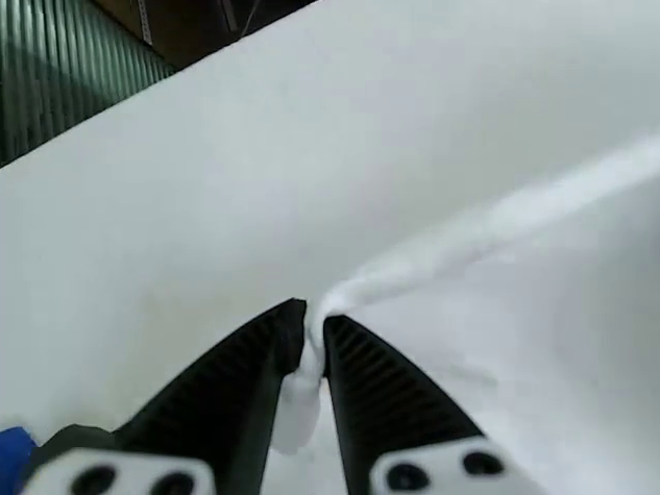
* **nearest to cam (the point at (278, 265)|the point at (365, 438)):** The point at (365, 438).
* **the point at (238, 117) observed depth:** 0.31 m.
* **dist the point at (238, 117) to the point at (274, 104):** 0.03 m.
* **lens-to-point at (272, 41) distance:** 0.30 m.
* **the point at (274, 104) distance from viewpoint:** 0.30 m.
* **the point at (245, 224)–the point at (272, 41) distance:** 0.12 m.
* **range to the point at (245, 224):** 0.30 m.
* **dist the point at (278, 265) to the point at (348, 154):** 0.08 m.
